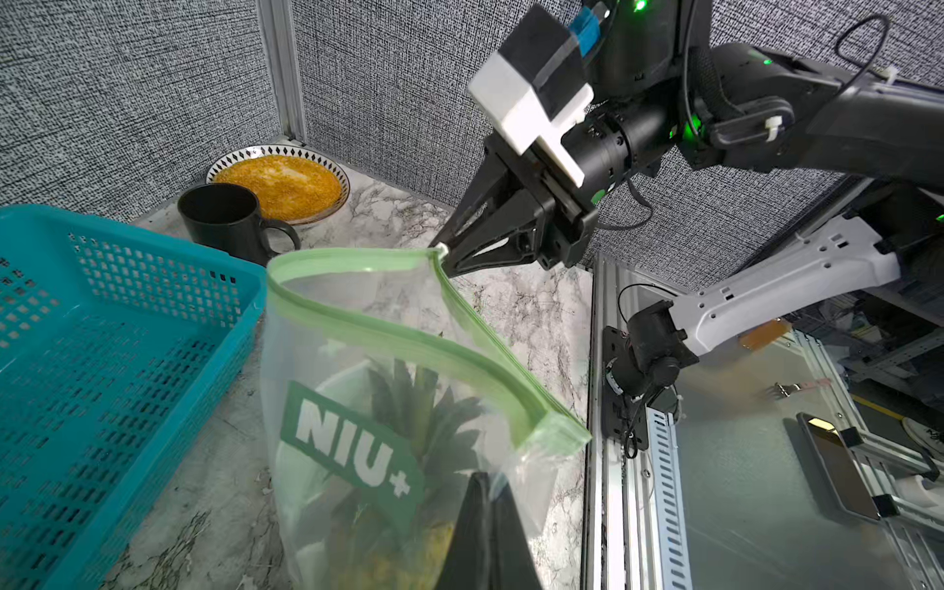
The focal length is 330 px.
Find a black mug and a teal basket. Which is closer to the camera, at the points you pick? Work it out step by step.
Black mug: at (218, 207), depth ≈ 42.8 cm
Teal basket: at (129, 310), depth ≈ 38.5 cm
Compare the depths: 38.5 < 42.8
Closer to the camera: teal basket
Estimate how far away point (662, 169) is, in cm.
60.5
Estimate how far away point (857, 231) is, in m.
0.326
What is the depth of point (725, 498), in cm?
47.2
